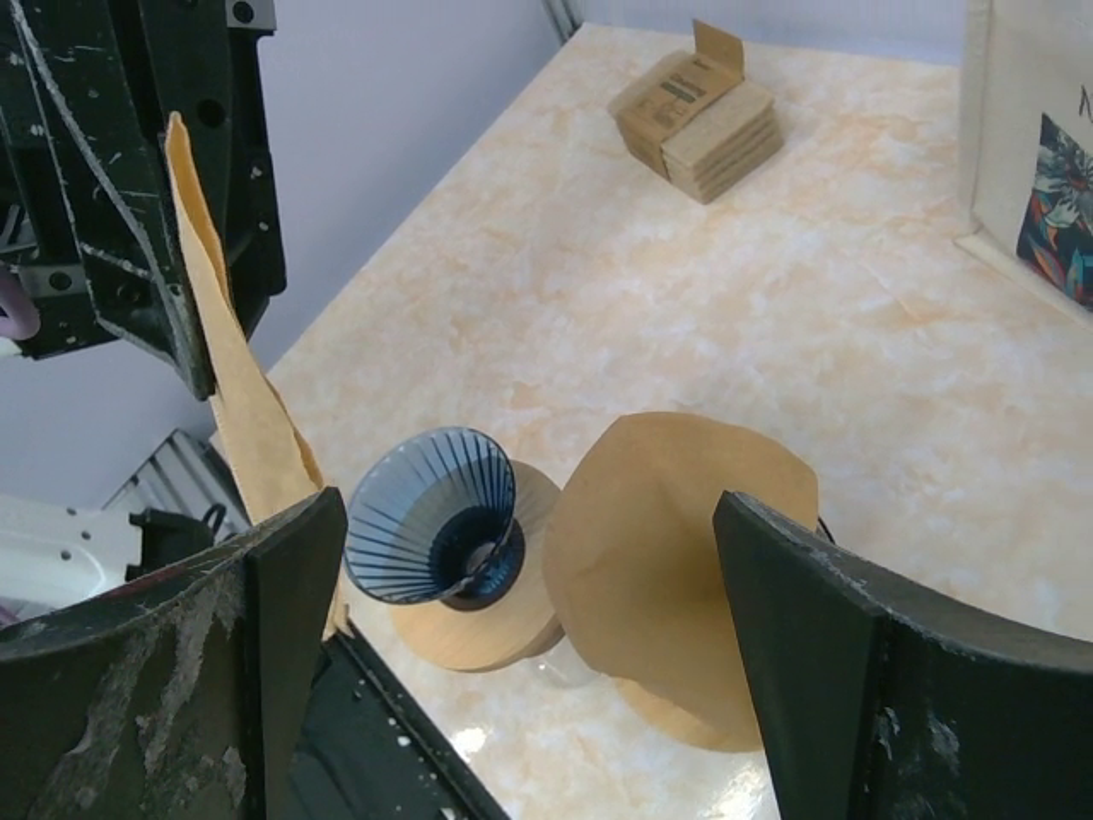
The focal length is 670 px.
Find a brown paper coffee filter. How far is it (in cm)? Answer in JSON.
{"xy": [632, 568], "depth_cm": 26.7}
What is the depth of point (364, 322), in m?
0.752
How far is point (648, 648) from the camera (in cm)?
23.7
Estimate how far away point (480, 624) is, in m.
0.349
